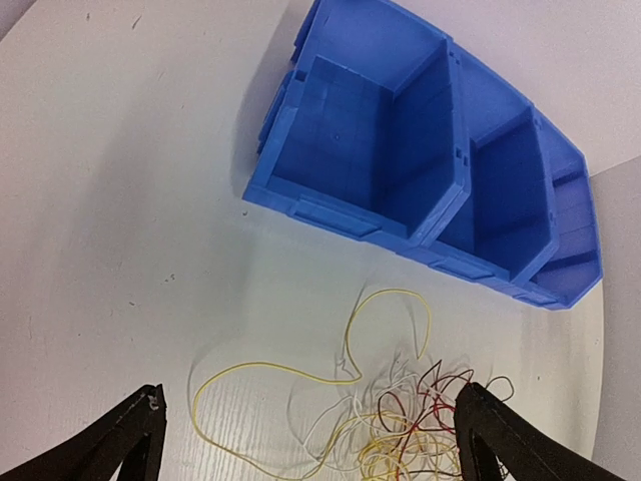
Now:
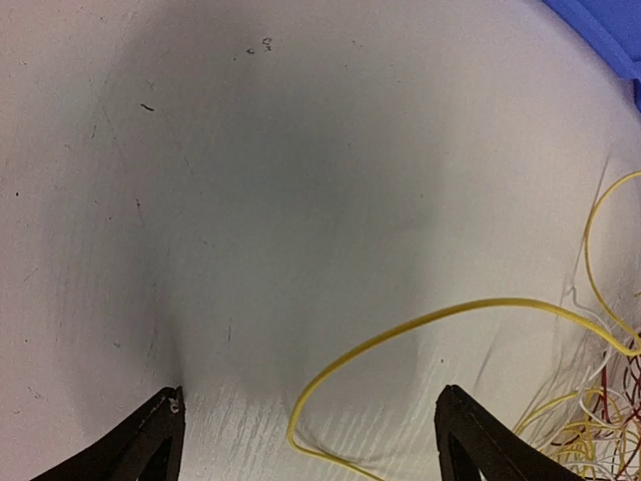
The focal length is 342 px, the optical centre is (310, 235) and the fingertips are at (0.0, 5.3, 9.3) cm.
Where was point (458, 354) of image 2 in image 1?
[272, 395]
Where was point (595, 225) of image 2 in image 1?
[354, 324]
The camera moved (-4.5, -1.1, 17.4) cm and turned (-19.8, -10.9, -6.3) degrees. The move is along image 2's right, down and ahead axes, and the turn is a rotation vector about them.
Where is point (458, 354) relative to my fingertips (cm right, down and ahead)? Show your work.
Match in image 1: (272, 395)
Lens distortion: too large to triangulate
Estimated depth ~ 11.7 cm
Right of the camera ~ 5.6 cm
Down from the camera ~ 4.5 cm
From the fingertips = (right, down, depth) - fingertips = (5.6, 4.5, 11.7) - (0.0, 5.3, 9.3) = (5.6, -0.8, 2.4) cm
Would the fingertips close on that exact spot? no
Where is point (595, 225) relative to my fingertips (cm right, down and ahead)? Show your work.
Match in image 1: (354, 324)
Lens distortion: too large to triangulate
Estimated depth ~ 12.9 cm
Right of the camera ~ 14.2 cm
Down from the camera ~ -0.5 cm
From the fingertips = (right, down, depth) - fingertips = (14.2, -0.5, 12.9) - (0.0, 5.3, 9.3) = (14.2, -5.8, 3.6) cm
Would the fingertips close on that exact spot? no
